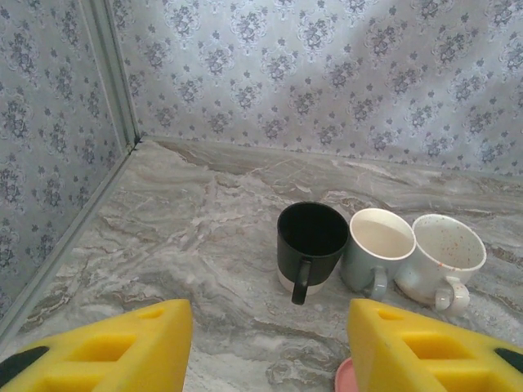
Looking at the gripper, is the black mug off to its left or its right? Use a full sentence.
In the photo, the black mug is found to the right of the gripper.

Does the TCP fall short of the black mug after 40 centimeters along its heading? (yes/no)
No.

